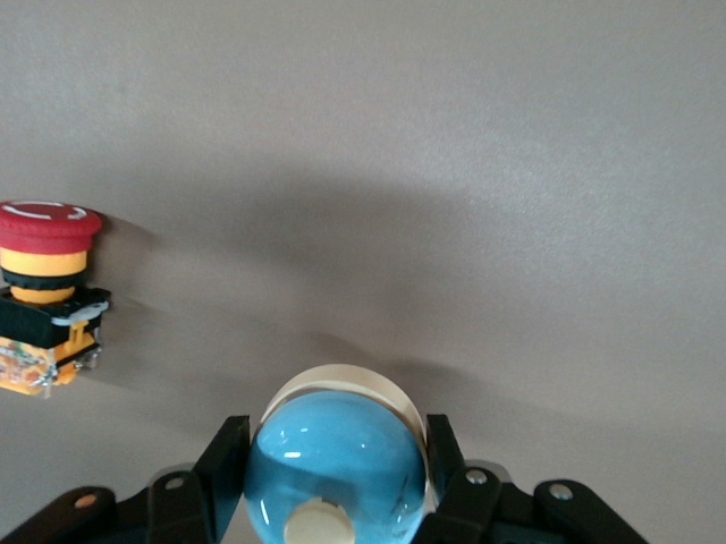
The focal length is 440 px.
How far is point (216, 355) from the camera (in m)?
0.200
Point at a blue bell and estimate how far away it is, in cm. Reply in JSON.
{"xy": [337, 458], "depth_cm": 12.6}
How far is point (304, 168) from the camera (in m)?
0.181
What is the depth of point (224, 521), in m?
0.125
